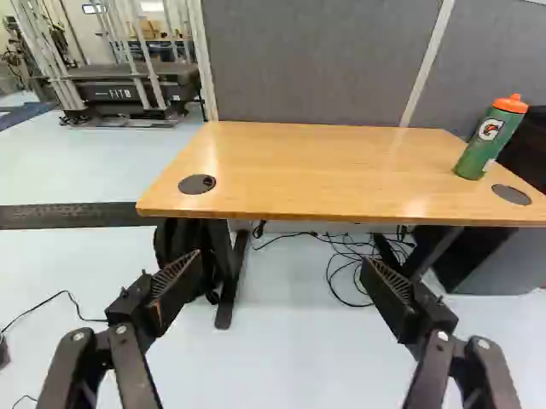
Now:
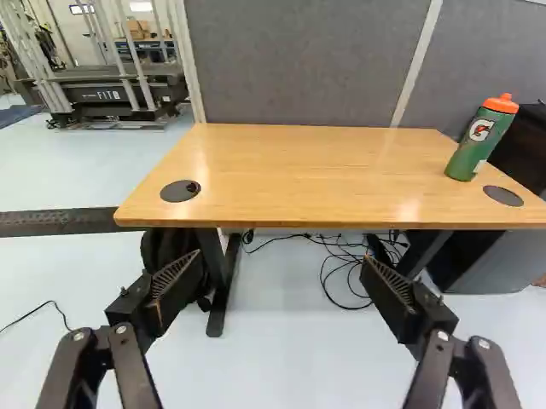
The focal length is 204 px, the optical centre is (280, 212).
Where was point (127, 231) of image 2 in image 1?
[139, 225]
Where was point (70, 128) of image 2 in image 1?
[82, 125]
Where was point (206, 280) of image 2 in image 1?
[215, 274]
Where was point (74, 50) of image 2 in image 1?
[86, 49]
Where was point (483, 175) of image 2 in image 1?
[492, 174]
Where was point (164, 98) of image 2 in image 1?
[174, 97]
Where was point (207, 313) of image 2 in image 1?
[216, 306]
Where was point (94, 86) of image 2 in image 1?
[106, 84]
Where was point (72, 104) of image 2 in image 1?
[84, 101]
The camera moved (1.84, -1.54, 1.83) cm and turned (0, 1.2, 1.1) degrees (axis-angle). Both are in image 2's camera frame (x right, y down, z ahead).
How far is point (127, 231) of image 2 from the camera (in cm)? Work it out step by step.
Match in image 1: (139, 225)
Lens distortion: small
Without the rotation = (139, 225) rotated by (0, -1.2, -1.1) degrees = (133, 228)
Disparity in x = 133 - 127 = 6 px, too small to triangulate
Depth ≈ 134.3 cm
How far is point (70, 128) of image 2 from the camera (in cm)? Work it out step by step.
Match in image 1: (82, 125)
Lens distortion: too large to triangulate
Depth ≈ 275.9 cm
